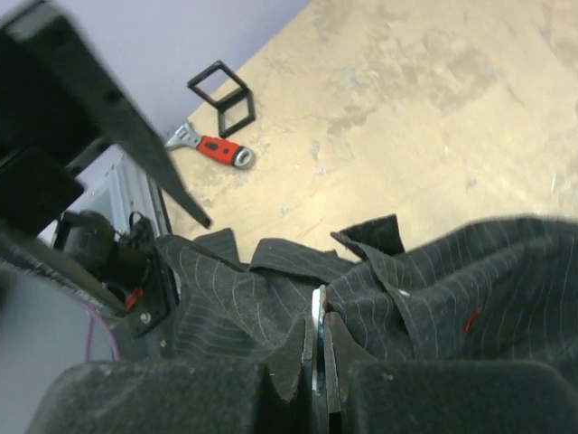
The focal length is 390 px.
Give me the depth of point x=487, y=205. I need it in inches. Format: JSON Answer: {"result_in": 14.6}
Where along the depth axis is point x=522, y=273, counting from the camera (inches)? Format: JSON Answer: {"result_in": 10.9}
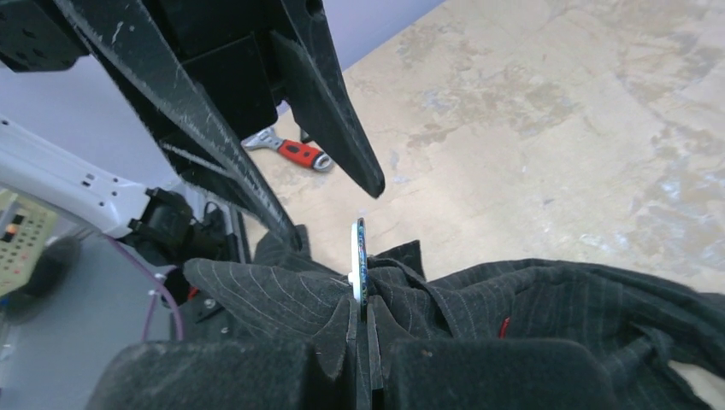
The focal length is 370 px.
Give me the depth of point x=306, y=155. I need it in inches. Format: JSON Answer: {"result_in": 24.0}
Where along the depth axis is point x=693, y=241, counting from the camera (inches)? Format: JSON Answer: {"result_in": 12.8}
